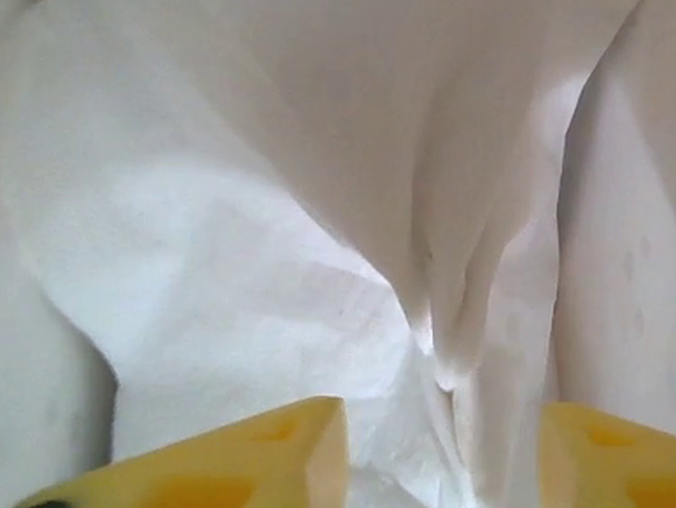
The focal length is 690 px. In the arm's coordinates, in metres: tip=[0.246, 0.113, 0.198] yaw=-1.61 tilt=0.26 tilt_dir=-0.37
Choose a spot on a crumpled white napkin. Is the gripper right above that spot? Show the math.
Crumpled white napkin: at (317, 146)
Spot straight below the gripper: (435, 380)
Offset right in the picture ≈ -0.018 m
Offset up in the picture ≈ 0.036 m
Picture right, in the arm's axes = (cos(yaw), sin(yaw)) = (cos(-1.61), sin(-1.61)) = (-0.039, -0.999)
Picture up, in the arm's axes = (-sin(yaw), cos(yaw)) = (0.999, -0.039)
Move = offset right × picture right + offset up × picture up = -0.018 × (-0.039, -0.999) + 0.036 × (0.999, -0.039) = (0.037, 0.017) m
Goal = tip + move = (0.246, 0.113) + (0.037, 0.017) = (0.283, 0.130) m
Distance to move = √(0.037² + 0.017²) = 0.041 m
Lined up (within 0.02 m)? 0.041 ≥ 0.02, so no
